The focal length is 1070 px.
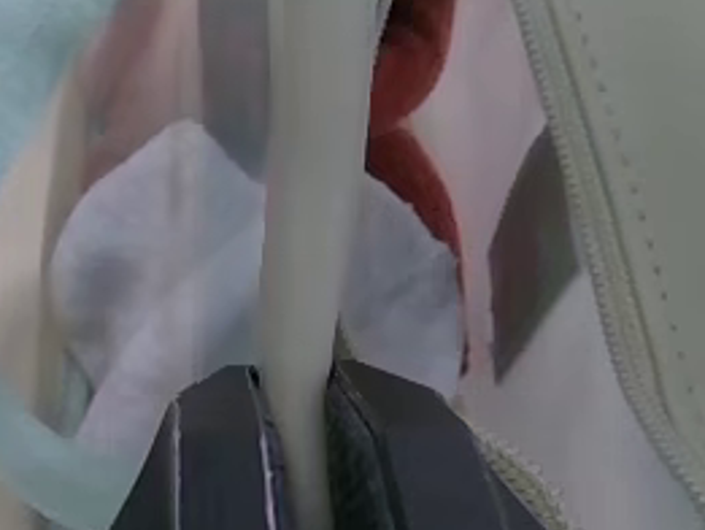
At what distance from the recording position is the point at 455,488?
0.071 meters

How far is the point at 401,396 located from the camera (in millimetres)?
81

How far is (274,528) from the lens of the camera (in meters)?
0.066

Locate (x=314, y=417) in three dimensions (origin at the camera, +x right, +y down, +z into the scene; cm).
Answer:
(-0.3, 1.2, 8.3)

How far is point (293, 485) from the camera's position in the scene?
0.080 meters

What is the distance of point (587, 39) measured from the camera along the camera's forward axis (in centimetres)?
12.2

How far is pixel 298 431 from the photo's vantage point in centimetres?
8.2

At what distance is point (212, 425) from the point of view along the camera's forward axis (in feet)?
0.247

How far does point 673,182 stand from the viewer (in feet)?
0.377

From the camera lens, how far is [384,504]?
0.070 meters
